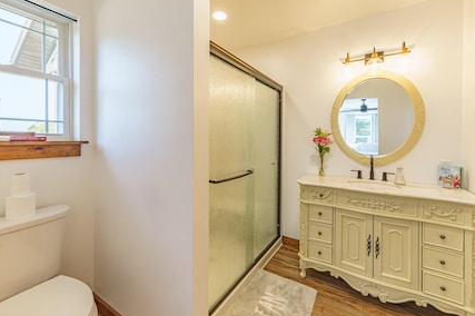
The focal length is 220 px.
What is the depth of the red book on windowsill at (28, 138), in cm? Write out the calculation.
Endpoints: (9, 137), (46, 137)
Real size ≈ 22.6 cm
Size in pixels = 46 − 9 = 37 px
Distance = focal length × real size ÷ size in pixels = 220 × 22.6 ÷ 37 = 134.4 cm
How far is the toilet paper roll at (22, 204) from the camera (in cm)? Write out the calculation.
Endpoints: (5, 206), (36, 206)
Real size ≈ 16.5 cm
Size in pixels = 36 − 5 = 31 px
Distance = focal length × real size ÷ size in pixels = 220 × 16.5 ÷ 31 = 117.1 cm
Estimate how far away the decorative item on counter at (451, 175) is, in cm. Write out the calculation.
Endpoints: (450, 162), (450, 188)
Real size ≈ 20.1 cm
Size in pixels = 188 − 162 = 26 px
Distance = focal length × real size ÷ size in pixels = 220 × 20.1 ÷ 26 = 170.1 cm
